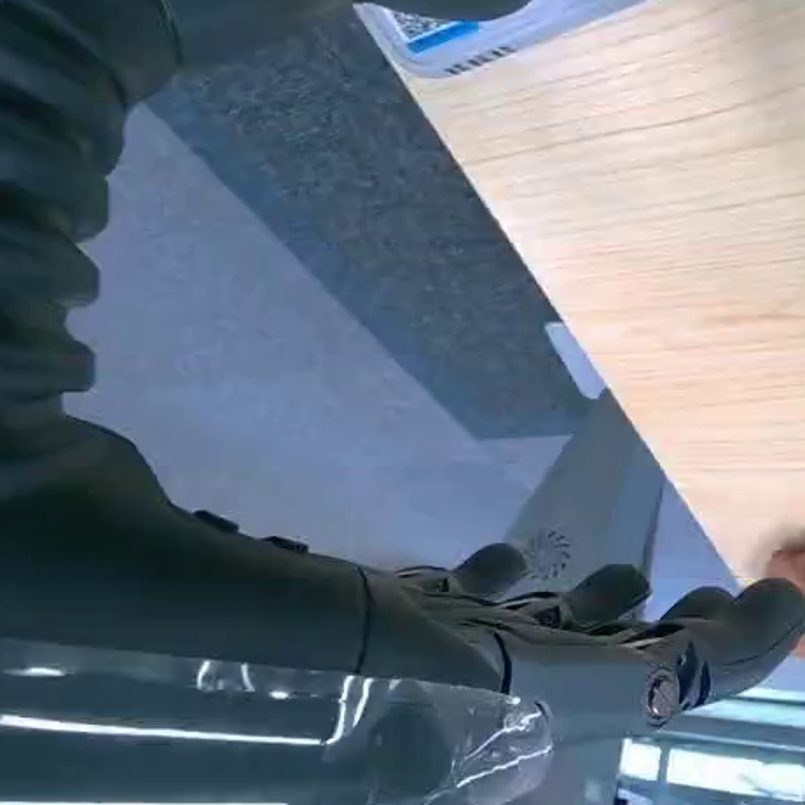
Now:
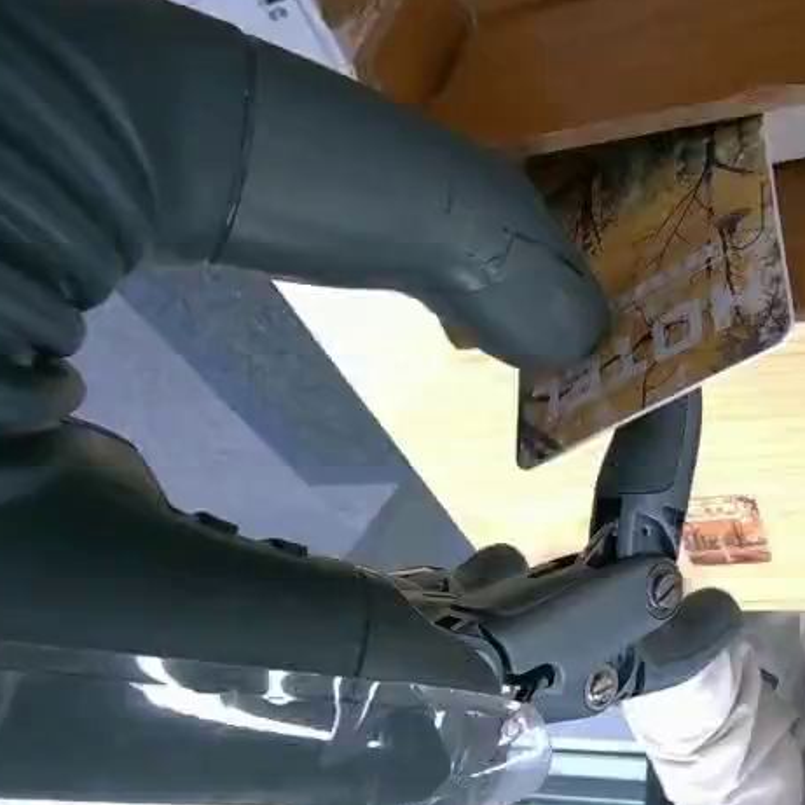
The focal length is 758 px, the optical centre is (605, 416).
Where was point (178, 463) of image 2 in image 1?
[358, 421]
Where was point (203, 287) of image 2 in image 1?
[375, 251]
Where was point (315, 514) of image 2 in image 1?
[481, 468]
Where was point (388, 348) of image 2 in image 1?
[634, 309]
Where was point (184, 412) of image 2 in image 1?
[361, 373]
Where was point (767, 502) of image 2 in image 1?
out of view
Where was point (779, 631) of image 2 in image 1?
out of view
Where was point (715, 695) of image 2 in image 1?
out of view
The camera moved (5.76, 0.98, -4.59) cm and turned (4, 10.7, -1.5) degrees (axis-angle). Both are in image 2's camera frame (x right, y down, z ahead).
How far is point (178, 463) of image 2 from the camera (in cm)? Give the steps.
Match in image 1: (358, 421)
Lens distortion: small
Without the rotation = (358, 421) rotated by (-4, -10.7, 1.5) degrees = (187, 468)
Disparity in x = 187 - 178 = 9 px, too small to triangulate
Estimated depth ≈ 192.3 cm
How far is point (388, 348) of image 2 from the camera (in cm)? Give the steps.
Match in image 1: (634, 309)
Lens distortion: small
Without the rotation = (634, 309) rotated by (-4, -10.7, 1.5) degrees = (494, 361)
Disparity in x = 494 - 388 = 106 px
Pixels from centre = 494 - 605 = -111 px
Depth = (focal length * move right - pixels from centre * move ahead) / disparity = (758 * 5.76 - (-111) * (-4.59)) / 106 = (4366.08 - 509.49) / 106 = 3856.59 / 106 = 36.4 cm
